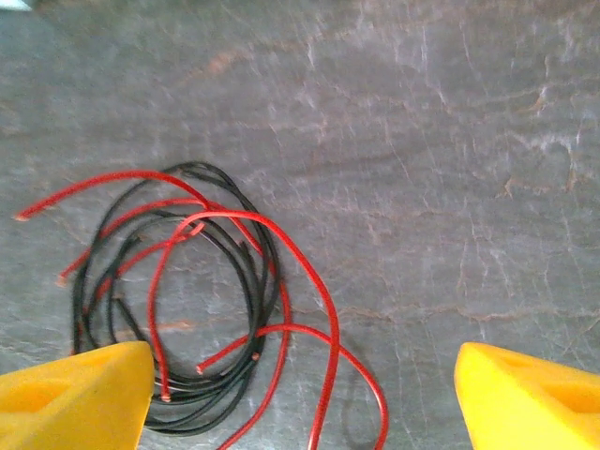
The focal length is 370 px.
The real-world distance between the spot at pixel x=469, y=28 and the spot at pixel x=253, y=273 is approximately 0.193 meters.
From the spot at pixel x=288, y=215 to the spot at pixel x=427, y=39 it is 0.136 meters.
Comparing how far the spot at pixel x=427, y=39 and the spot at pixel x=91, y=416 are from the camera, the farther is the spot at pixel x=427, y=39.
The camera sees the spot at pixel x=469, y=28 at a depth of 0.217 meters.
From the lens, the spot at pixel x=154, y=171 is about 0.233 meters away.
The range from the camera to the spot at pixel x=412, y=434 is 0.179 meters.
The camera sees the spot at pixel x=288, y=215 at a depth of 0.212 meters.
